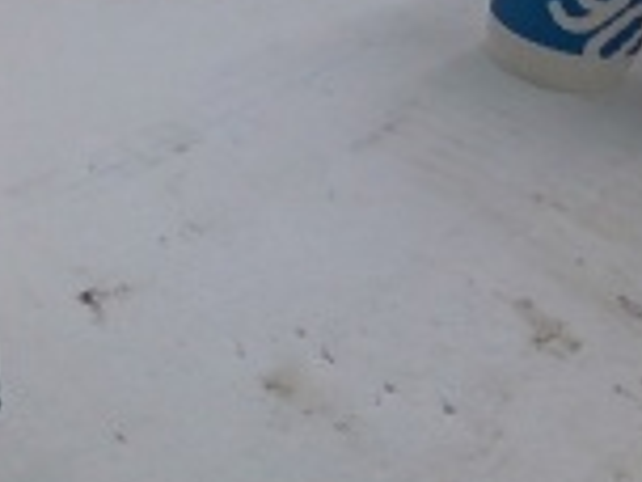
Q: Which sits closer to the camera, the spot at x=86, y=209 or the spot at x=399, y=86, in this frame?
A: the spot at x=86, y=209
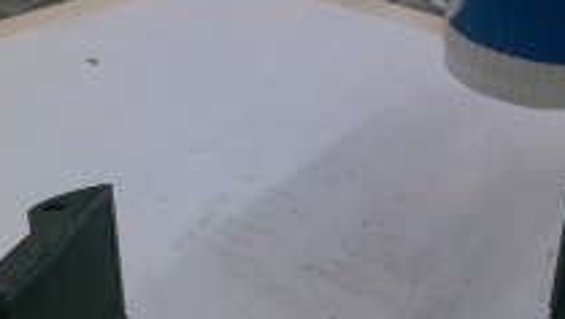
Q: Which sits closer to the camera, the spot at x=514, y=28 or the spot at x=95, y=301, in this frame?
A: the spot at x=95, y=301
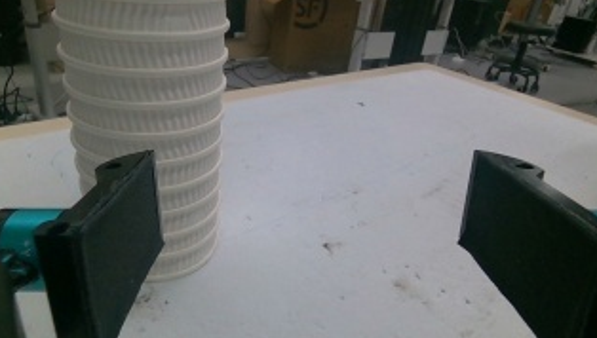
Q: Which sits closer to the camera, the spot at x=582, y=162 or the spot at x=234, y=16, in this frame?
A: the spot at x=582, y=162
